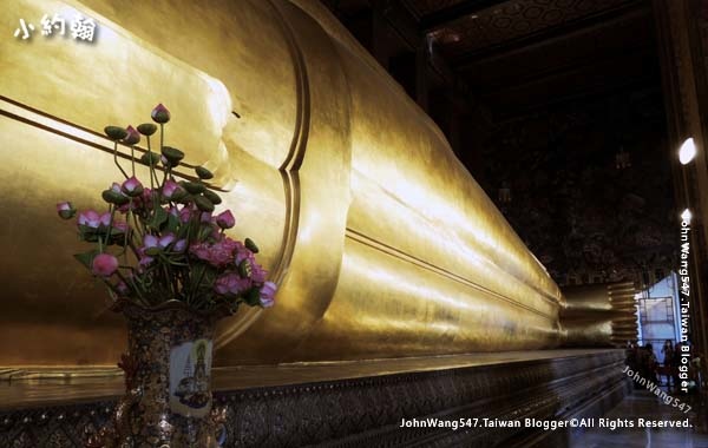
How long is the flower arrangement located at <168, 234>? Report lengths in cm.
Answer: 78 cm.
Give me the direct distance from the pink lotus flower located at <215, 251> to the flower arrangement located at <168, 234>. Report lengths in cm.
Answer: 17 cm.
How long is the pink lotus flower located at <215, 251> in actual size? Report lengths in cm.
Answer: 15 cm.
